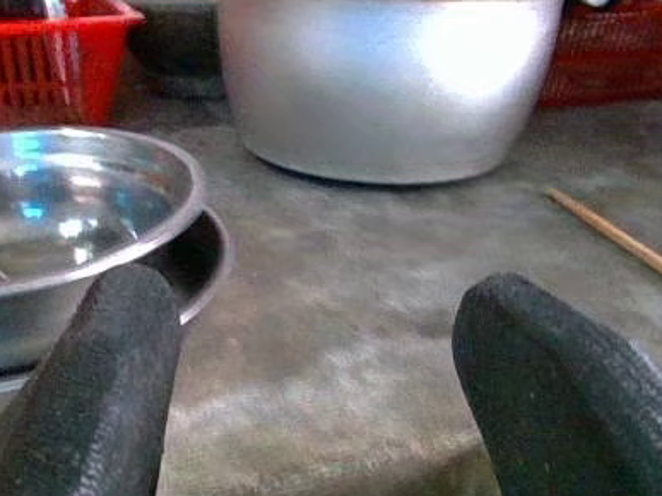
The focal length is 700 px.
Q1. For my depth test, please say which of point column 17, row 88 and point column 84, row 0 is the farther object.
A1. point column 84, row 0

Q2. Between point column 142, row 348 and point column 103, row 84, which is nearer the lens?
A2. point column 142, row 348

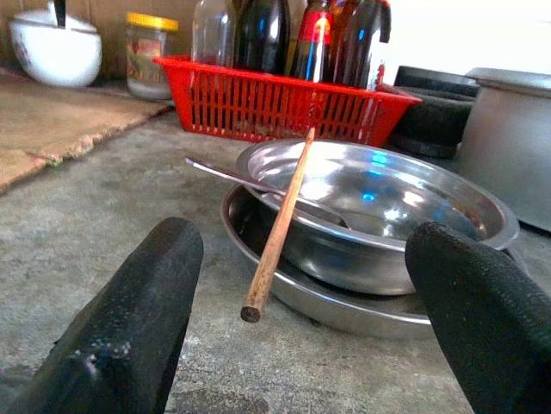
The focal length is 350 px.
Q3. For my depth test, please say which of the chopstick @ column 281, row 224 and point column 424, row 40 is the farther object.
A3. point column 424, row 40

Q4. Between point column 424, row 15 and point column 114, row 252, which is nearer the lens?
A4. point column 114, row 252

